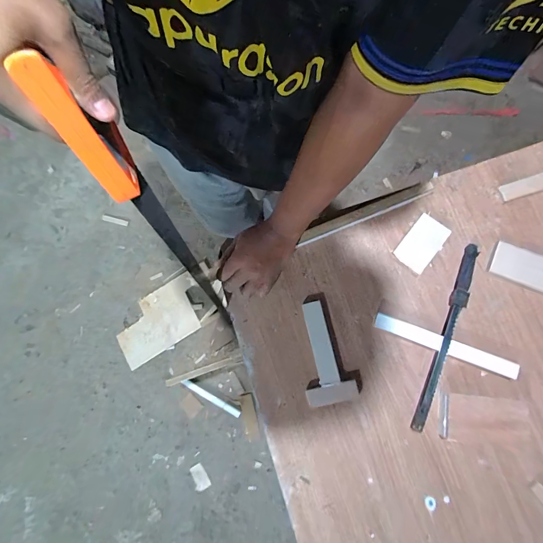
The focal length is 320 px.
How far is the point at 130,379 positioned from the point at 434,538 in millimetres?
1122

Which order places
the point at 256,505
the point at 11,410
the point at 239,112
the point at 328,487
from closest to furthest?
the point at 239,112 → the point at 328,487 → the point at 256,505 → the point at 11,410

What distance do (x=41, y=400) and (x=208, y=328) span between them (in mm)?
731

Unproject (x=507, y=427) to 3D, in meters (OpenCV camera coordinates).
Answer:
(0.340, 0.224, 0.455)

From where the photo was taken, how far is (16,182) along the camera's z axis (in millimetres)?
1433

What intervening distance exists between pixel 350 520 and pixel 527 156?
64.5cm

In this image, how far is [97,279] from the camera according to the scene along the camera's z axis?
133.2 centimetres

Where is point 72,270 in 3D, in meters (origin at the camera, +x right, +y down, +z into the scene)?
(-0.847, -0.005, 1.343)

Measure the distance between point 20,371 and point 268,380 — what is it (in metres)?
1.302

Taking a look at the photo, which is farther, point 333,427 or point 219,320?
point 219,320

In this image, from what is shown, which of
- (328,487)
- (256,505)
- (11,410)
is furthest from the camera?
(11,410)

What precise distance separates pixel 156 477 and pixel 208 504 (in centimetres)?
21.9

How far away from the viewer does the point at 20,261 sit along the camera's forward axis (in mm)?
1355

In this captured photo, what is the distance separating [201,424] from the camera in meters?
1.188

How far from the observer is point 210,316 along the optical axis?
1.248m

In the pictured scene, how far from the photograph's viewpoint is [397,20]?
23.2 cm

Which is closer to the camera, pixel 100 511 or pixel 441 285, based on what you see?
pixel 441 285

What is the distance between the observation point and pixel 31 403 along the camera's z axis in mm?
1255

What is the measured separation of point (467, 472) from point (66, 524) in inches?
54.34

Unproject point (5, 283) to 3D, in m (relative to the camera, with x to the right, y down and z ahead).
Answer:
(-1.134, 0.051, 1.347)

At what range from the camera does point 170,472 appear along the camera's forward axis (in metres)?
1.177

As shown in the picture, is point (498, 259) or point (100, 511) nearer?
point (498, 259)

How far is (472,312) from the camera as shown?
508 mm
